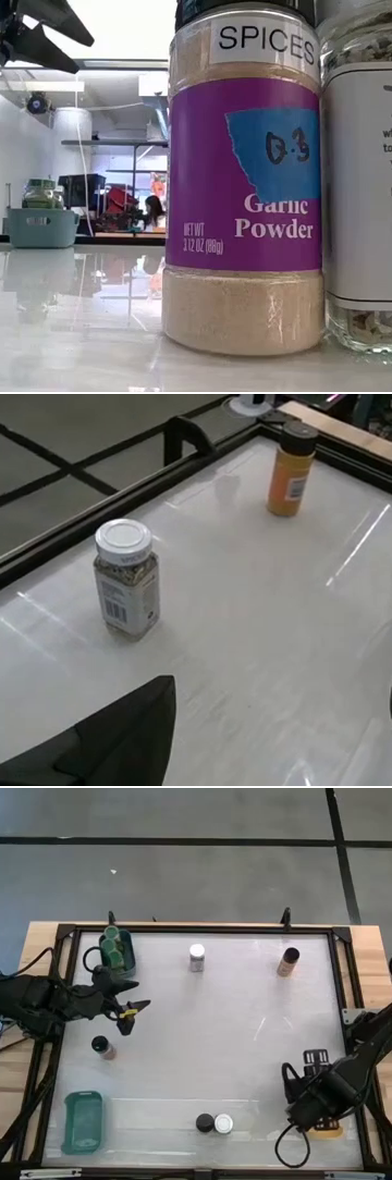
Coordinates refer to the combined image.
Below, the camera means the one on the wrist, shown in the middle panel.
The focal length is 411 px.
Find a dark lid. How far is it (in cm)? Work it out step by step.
Pixel: (299, 439)
Endpoints: (282, 433), (315, 443)
Apparent size = sqrt((315 - 282)^2 + (443 - 433)^2) = 34 px
True size: about 4.1 cm
Distance from the camera = focal length * true size / apparent size = 411 * 4.1 / 34 = 49.6 cm
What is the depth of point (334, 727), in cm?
36.8
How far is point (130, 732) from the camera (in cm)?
7.5
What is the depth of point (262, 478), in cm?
62.6
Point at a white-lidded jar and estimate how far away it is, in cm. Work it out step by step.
Pixel: (124, 578)
Endpoints: (96, 582), (159, 573)
Apparent size = sqrt((159 - 96)^2 + (582 - 573)^2) = 64 px
True size: about 5.3 cm
Distance from the camera = focal length * true size / apparent size = 411 * 5.3 / 64 = 34.0 cm
